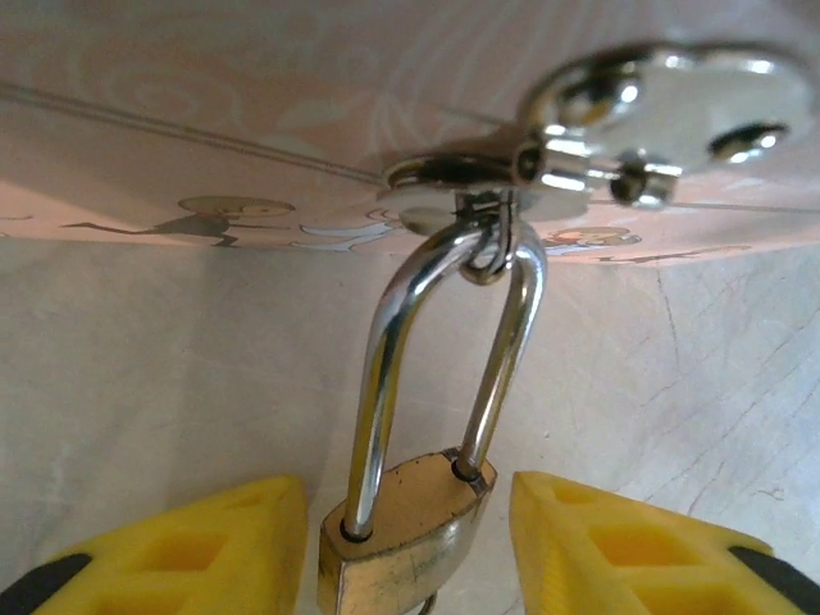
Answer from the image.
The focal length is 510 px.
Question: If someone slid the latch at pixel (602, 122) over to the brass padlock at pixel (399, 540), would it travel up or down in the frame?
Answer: Down.

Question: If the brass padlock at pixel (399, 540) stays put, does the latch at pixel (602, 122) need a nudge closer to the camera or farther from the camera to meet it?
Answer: Farther.

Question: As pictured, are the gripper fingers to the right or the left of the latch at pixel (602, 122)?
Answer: Left.

